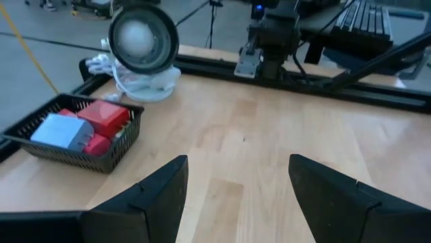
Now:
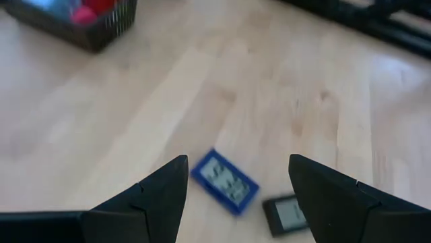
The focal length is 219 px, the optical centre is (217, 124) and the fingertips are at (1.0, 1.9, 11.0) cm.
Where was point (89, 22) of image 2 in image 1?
[105, 151]
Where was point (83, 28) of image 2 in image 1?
[99, 157]
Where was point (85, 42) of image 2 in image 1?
[101, 167]
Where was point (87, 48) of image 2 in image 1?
[103, 171]
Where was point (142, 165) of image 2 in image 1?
out of view
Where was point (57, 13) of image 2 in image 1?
[75, 149]
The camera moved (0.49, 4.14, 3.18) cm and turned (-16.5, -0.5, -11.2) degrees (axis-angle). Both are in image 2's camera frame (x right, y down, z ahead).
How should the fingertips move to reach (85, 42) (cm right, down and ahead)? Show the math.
In image 1: (101, 167)
Lens distortion: small
Corrected for the turn = (101, 167) rotated by (16.5, 0.5, 11.2) degrees = (103, 81)
Disparity in y = 81 - 42 = 39 px
Pixels from centre = 81 - 124 = -43 px
Depth = (focal length * move down - pixels from centre * move ahead) / disparity = (219 * 4.14 - (-43) * 3.18) / 39 = (906.66 - (-136.74)) / 39 = 1043.4 / 39 = 26.8 cm
Right of the camera = (x - centre x) * depth / focal length = (85 - 217) * 26.8 / 219 = -16.2 cm
Down from the camera = (y - centre y) * depth / focal length = (42 - 124) * 26.8 / 219 = -10.0 cm
Offset = (right, down, depth) - fingertips = (-16.2, -10.0, 26.8) - (1.0, 1.9, 11.0) = (-17.2, -11.9, 15.8) cm
Between the fingers? no
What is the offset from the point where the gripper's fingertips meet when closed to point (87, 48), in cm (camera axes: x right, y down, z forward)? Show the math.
In image 1: (103, 171)
Lens distortion: small
Corrected for the turn = (103, 171) rotated by (16.5, 0.5, 11.2) degrees = (105, 85)
Disparity in y = 85 - 48 = 37 px
Pixels from centre = 85 - 124 = -39 px
Depth = (focal length * move down - pixels from centre * move ahead) / disparity = (219 * 4.14 - (-39) * 3.18) / 37 = (906.66 - (-124.02)) / 37 = 1030.68 / 37 = 27.9 cm
Right of the camera = (x - centre x) * depth / focal length = (87 - 217) * 27.9 / 219 = -16.6 cm
Down from the camera = (y - centre y) * depth / focal length = (48 - 124) * 27.9 / 219 = -9.7 cm
Offset = (right, down, depth) - fingertips = (-16.6, -9.7, 27.9) - (1.0, 1.9, 11.0) = (-17.6, -11.6, 16.9) cm
Between the fingers? no
